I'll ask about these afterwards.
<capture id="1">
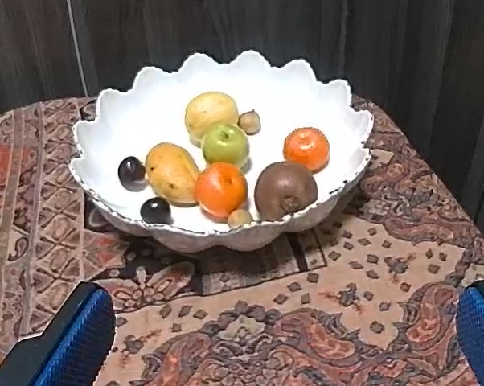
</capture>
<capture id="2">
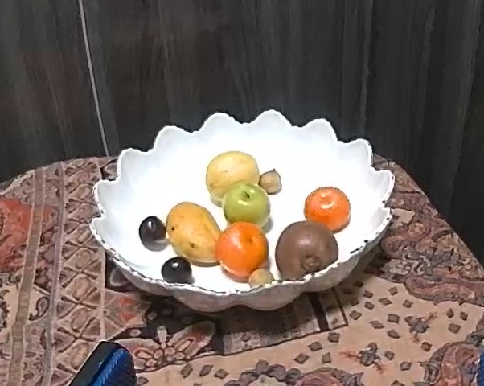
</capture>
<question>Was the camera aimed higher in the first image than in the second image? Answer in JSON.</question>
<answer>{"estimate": "no"}</answer>
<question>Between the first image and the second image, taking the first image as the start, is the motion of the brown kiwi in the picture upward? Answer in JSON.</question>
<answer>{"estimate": "no"}</answer>
